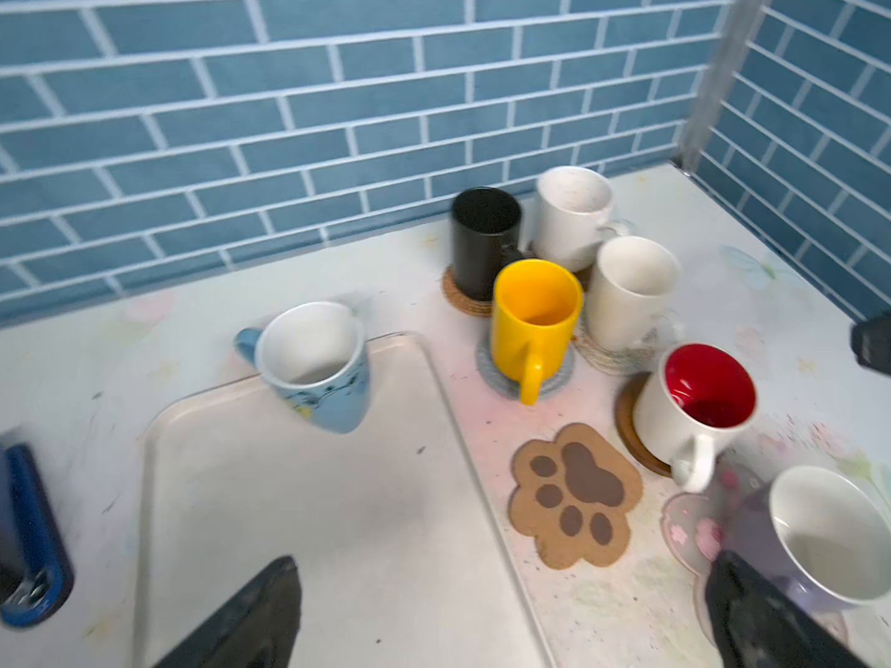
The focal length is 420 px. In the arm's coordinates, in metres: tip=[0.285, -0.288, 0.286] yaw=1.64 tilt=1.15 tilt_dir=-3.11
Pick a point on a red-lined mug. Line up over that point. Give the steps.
Red-lined mug: at (697, 434)
Spot straight below the gripper: (460, 660)
Error right in the picture: about 0.182 m
Error up in the picture: about 0.133 m
Picture right, in the arm's axes = (cos(yaw), sin(yaw)) = (cos(1.64), sin(1.64)) = (-0.069, 0.998)
Picture up, in the arm's axes = (-sin(yaw), cos(yaw)) = (-0.998, -0.069)
Move = error right * picture right + error up * picture up = 0.182 * (-0.069, 0.998) + 0.133 * (-0.998, -0.069) = (-0.145, 0.172) m
New position = tip + move = (0.285, -0.288) + (-0.145, 0.172) = (0.140, -0.116) m
Length of the move = sqrt((-0.145)^2 + 0.172^2) = 0.225 m
Lined up before the move (within 0.02 m)? 0.225 >= 0.02, so no
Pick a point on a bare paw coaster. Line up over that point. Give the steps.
Bare paw coaster: at (577, 493)
Spot straight below the gripper: (460, 660)
Error right in the picture: about 0.099 m
Error up in the picture: about 0.113 m
Picture right, in the arm's axes = (cos(yaw), sin(yaw)) = (cos(1.64), sin(1.64)) = (-0.069, 0.998)
Picture up, in the arm's axes = (-sin(yaw), cos(yaw)) = (-0.998, -0.069)
Move = error right * picture right + error up * picture up = 0.099 * (-0.069, 0.998) + 0.113 * (-0.998, -0.069) = (-0.120, 0.091) m
New position = tip + move = (0.285, -0.288) + (-0.120, 0.091) = (0.165, -0.197) m
Length of the move = sqrt((-0.120)^2 + 0.091^2) = 0.151 m
Lined up before the move (within 0.02 m)? 0.151 >= 0.02, so no
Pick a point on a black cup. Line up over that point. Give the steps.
Black cup: at (486, 212)
Spot straight below the gripper: (460, 660)
Error right in the picture: about 0.007 m
Error up in the picture: about 0.399 m
Picture right, in the arm's axes = (cos(yaw), sin(yaw)) = (cos(1.64), sin(1.64)) = (-0.069, 0.998)
Picture up, in the arm's axes = (-sin(yaw), cos(yaw)) = (-0.998, -0.069)
Move = error right * picture right + error up * picture up = 0.007 * (-0.069, 0.998) + 0.399 * (-0.998, -0.069) = (-0.399, -0.021) m
New position = tip + move = (0.285, -0.288) + (-0.399, -0.021) = (-0.114, -0.309) m
Length of the move = sqrt((-0.399)^2 + (-0.021)^2) = 0.400 m
Lined up before the move (within 0.02 m)? 0.400 >= 0.02, so no
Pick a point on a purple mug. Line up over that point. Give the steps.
Purple mug: at (808, 530)
Spot straight below the gripper: (460, 660)
Error right in the picture: about 0.294 m
Error up in the picture: about 0.082 m
Picture right, in the arm's axes = (cos(yaw), sin(yaw)) = (cos(1.64), sin(1.64)) = (-0.069, 0.998)
Picture up, in the arm's axes = (-sin(yaw), cos(yaw)) = (-0.998, -0.069)
Move = error right * picture right + error up * picture up = 0.294 * (-0.069, 0.998) + 0.082 * (-0.998, -0.069) = (-0.102, 0.288) m
New position = tip + move = (0.285, -0.288) + (-0.102, 0.288) = (0.183, 0.000) m
Length of the move = sqrt((-0.102)^2 + 0.288^2) = 0.306 m
Lined up before the move (within 0.02 m)? 0.306 >= 0.02, so no
